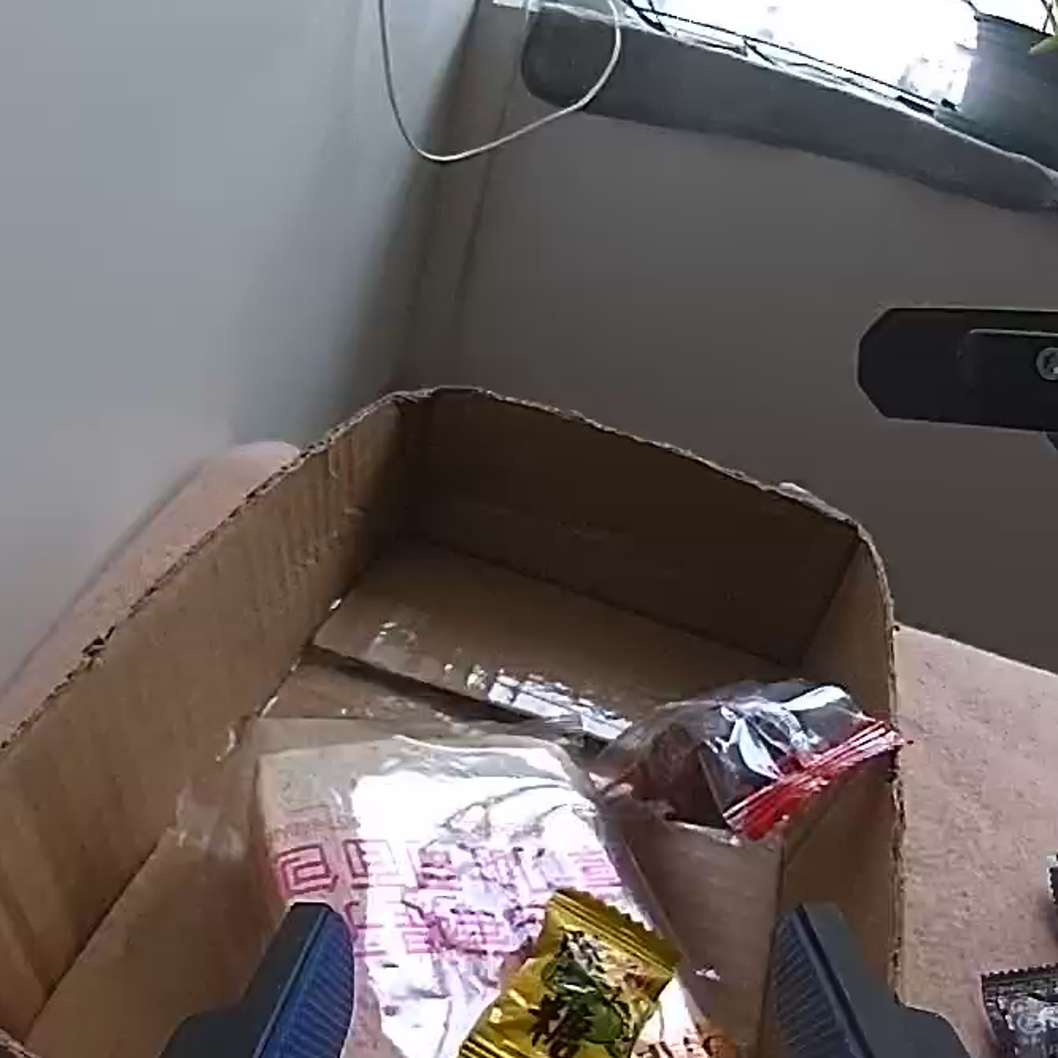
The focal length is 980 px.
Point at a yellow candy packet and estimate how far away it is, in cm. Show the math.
Position in the image: (552, 1046)
Opposite edges: (509, 977), (633, 1048)
Span in pixels = sqrt((633 - 509)**2 + (1048 - 977)**2) = 143 px
Real span ~ 2.5 cm
Depth = focal length * real span / span in pixels = 980 * 2.5 / 143 = 17.1 cm
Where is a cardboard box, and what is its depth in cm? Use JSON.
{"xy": [464, 552], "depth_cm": 35.3}
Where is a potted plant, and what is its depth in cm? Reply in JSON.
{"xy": [1038, 92], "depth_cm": 63.6}
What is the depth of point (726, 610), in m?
0.34
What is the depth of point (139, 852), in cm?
21.5
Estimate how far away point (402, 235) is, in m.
0.64
